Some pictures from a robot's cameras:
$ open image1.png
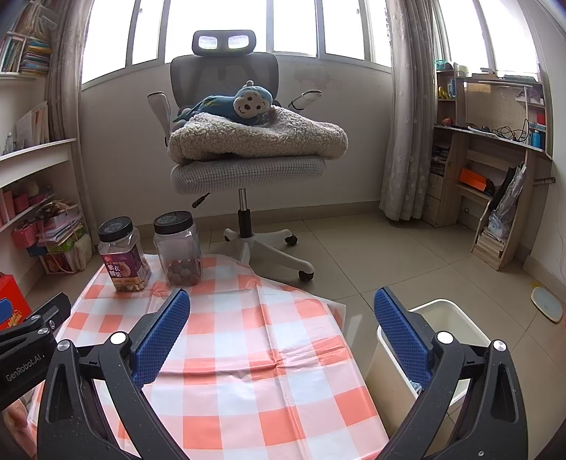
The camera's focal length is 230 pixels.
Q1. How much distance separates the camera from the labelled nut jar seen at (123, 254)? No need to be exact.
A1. About 421 millimeters

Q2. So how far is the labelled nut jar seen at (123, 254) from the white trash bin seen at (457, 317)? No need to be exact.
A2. About 770 millimeters

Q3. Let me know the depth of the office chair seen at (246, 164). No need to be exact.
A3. About 582 millimeters

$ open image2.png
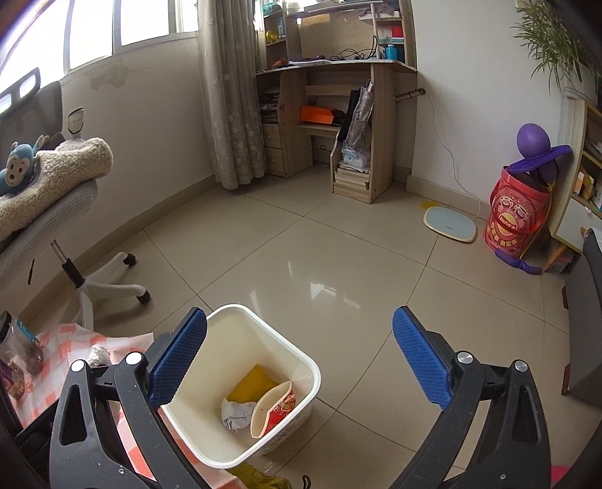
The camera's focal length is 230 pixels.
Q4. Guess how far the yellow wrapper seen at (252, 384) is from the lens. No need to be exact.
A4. About 481 millimeters

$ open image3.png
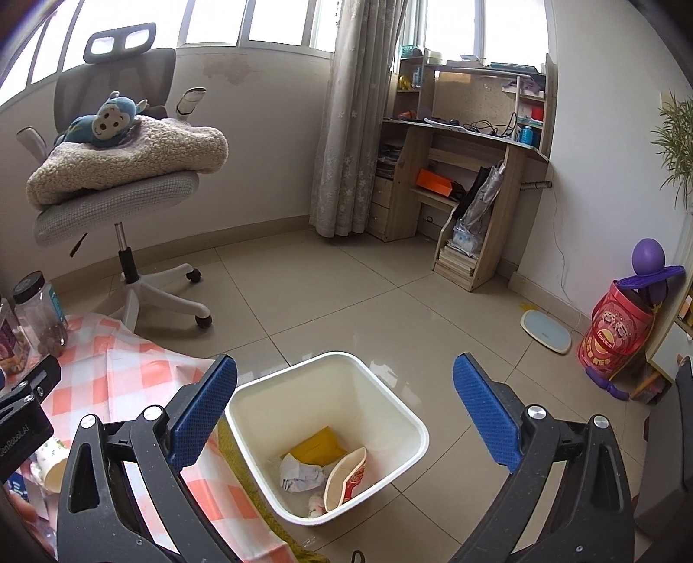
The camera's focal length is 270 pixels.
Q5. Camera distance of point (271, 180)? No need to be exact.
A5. About 1351 millimeters

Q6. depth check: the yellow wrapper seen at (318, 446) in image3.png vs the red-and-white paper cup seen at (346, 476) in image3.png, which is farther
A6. The yellow wrapper

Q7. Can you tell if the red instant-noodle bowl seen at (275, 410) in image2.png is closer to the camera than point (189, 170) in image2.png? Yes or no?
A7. Yes

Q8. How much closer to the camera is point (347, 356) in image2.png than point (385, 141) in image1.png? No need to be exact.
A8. 874 millimeters

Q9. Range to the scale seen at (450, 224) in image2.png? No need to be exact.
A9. About 945 millimeters

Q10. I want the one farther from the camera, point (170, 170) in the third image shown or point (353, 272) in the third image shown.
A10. Point (353, 272) in the third image shown

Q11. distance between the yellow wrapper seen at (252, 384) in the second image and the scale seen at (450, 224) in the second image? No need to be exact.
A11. About 1047 millimeters

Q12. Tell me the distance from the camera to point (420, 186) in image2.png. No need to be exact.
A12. About 1161 millimeters

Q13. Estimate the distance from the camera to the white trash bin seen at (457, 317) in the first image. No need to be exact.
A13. About 369 millimeters

